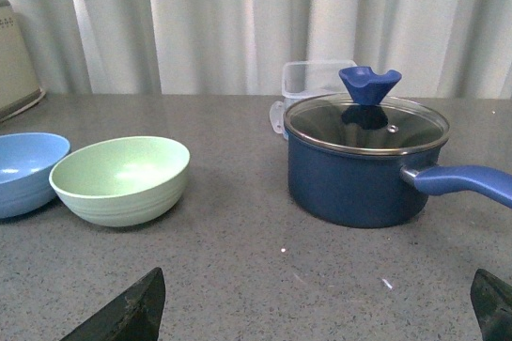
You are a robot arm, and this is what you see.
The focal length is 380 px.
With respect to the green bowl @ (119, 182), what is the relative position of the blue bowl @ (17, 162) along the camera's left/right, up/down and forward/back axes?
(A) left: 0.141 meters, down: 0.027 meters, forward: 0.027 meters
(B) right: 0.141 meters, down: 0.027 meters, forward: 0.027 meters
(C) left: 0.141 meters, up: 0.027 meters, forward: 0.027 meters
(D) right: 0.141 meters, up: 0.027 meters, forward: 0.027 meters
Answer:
(C)
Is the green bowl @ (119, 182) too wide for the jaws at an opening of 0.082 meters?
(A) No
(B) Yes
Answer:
(B)
